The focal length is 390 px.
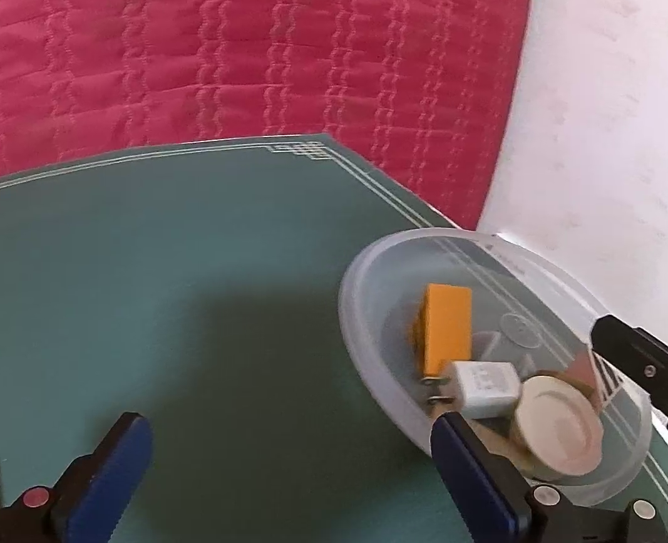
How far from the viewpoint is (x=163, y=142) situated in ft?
1.537

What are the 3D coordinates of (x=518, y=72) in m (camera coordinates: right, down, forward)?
(0.436, -0.468, 0.742)

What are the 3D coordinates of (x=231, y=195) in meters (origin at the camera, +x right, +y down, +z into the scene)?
(-0.098, -0.076, 0.362)

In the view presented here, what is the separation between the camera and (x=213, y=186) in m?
0.371

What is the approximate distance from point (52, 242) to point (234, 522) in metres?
0.266

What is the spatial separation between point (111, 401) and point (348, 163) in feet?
1.317

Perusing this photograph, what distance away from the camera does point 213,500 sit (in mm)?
137

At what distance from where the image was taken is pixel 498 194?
2.965 feet

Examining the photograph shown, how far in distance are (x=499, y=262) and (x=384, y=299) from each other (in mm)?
132

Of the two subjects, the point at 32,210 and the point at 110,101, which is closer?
the point at 32,210

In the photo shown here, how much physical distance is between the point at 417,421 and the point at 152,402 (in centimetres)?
12.8

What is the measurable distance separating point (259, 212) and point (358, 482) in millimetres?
250

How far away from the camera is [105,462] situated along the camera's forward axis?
2.77 inches

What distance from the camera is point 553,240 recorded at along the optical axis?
80.1 centimetres

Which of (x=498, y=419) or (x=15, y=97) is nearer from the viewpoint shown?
(x=498, y=419)

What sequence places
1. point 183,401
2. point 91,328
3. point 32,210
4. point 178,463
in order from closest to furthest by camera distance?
point 178,463 < point 183,401 < point 91,328 < point 32,210

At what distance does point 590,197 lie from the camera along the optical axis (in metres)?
0.695

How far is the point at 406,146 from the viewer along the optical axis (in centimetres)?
68.5

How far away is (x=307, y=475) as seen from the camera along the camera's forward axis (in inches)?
6.14

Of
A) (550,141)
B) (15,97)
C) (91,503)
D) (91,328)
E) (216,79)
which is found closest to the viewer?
(91,503)

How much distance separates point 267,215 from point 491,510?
0.305 m

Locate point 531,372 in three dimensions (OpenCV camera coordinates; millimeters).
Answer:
(135, 64, 229)

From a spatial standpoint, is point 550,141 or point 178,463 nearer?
point 178,463
